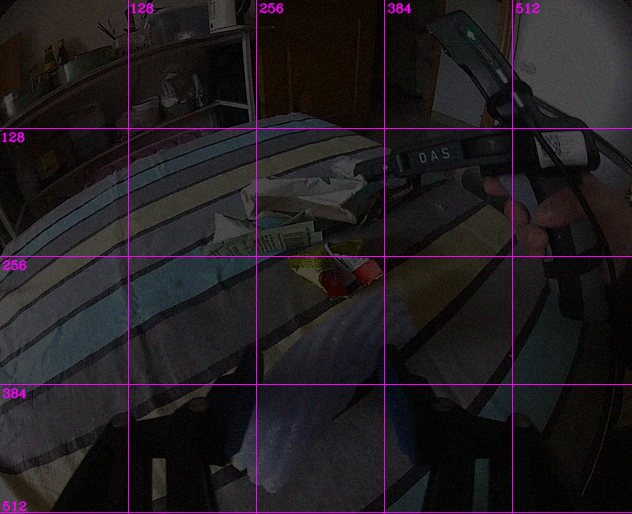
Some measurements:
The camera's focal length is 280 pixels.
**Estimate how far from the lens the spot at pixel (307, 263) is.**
Approx. 16.5 cm.

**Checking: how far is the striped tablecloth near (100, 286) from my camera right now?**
Approx. 16.8 cm.

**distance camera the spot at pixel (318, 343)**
Approx. 11.6 cm.

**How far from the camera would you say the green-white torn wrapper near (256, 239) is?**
Approx. 18.1 cm.

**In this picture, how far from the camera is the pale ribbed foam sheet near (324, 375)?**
Approx. 10.8 cm.

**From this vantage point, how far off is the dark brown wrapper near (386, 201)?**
Approx. 22.0 cm.

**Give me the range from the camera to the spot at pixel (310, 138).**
Approx. 34.8 cm.

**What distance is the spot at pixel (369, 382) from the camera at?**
Approx. 12.6 cm.

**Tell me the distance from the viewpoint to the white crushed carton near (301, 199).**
Approx. 18.1 cm.

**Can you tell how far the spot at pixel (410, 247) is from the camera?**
Approx. 19.7 cm.

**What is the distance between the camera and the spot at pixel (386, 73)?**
Approx. 260.0 cm.

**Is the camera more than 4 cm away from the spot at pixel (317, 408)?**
Yes.

